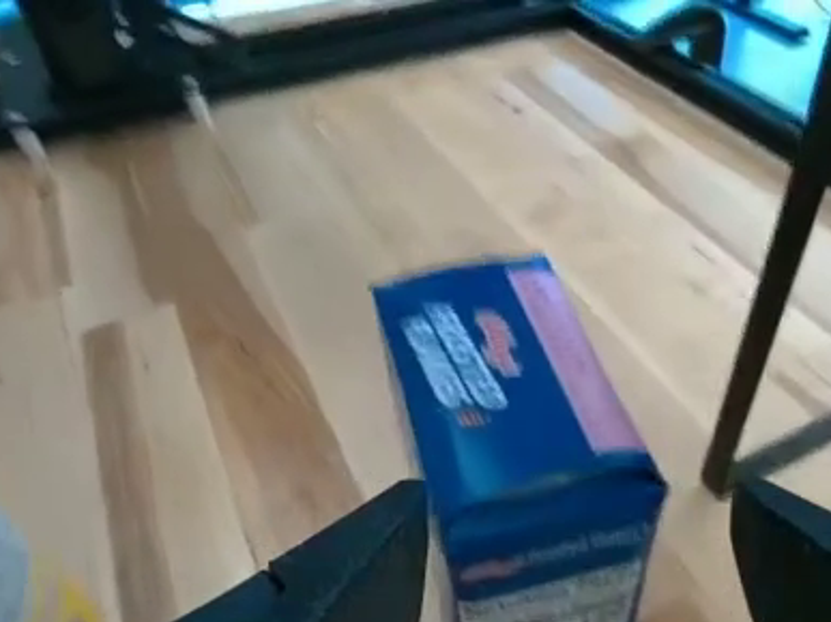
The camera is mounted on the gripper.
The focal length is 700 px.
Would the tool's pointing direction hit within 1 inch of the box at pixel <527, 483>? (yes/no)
Yes

